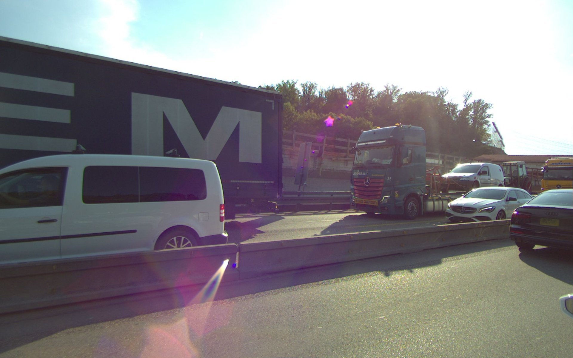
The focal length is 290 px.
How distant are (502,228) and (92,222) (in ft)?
24.1

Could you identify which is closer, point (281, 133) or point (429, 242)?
point (429, 242)

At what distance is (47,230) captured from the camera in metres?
3.86

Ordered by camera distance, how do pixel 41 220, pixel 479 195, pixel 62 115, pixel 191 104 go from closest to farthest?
pixel 41 220 → pixel 62 115 → pixel 191 104 → pixel 479 195

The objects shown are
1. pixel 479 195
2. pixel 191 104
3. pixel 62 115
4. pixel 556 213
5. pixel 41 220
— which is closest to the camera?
pixel 41 220

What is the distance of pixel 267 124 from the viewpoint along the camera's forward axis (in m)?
8.84

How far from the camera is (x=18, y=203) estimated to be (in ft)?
12.5

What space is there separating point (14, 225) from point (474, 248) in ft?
27.3

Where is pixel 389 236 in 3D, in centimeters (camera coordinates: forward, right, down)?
(620, 212, 112)

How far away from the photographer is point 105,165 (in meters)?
4.35

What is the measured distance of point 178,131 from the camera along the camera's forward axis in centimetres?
757

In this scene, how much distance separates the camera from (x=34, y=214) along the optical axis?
3.82m

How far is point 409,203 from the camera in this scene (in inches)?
479

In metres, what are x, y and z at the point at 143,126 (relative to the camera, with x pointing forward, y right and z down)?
(7.16, -3.53, -1.27)

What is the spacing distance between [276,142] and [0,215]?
644 cm

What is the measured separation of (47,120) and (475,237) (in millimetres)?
10513

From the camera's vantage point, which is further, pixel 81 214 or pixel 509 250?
pixel 509 250

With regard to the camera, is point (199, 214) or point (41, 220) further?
point (199, 214)

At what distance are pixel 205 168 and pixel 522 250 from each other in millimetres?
7131

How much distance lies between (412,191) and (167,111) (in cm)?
1021

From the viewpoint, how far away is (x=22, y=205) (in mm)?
3828

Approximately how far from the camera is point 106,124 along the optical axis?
6.76m

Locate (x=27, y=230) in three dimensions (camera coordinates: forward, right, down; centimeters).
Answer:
(377, -334, 61)
